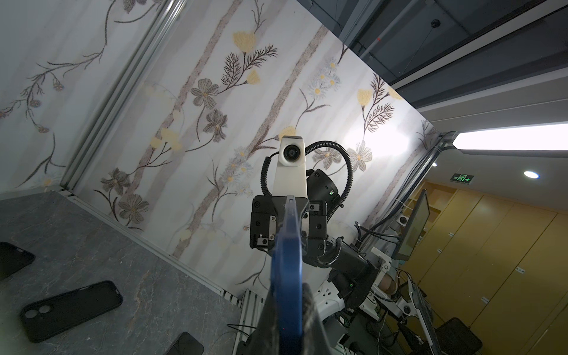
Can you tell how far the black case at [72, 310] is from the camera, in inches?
16.2 in

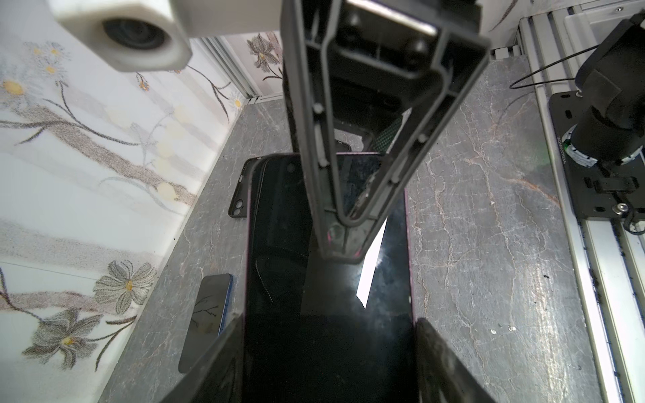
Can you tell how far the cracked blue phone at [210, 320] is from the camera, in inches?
15.6 in

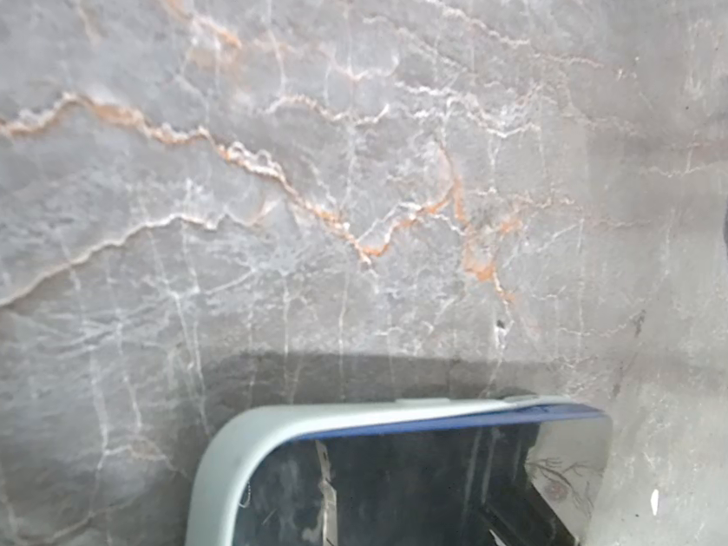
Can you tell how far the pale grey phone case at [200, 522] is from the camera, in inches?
3.5 in

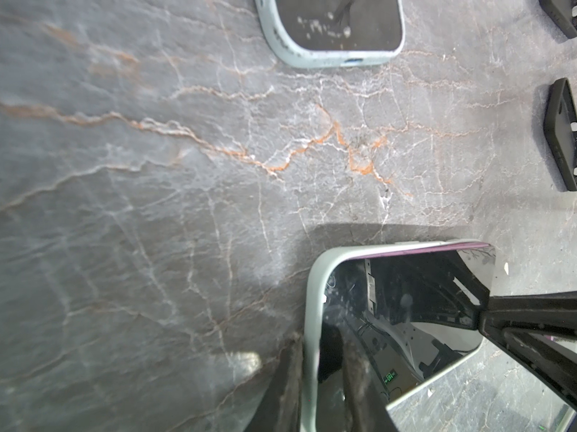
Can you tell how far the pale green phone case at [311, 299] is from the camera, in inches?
3.7 in

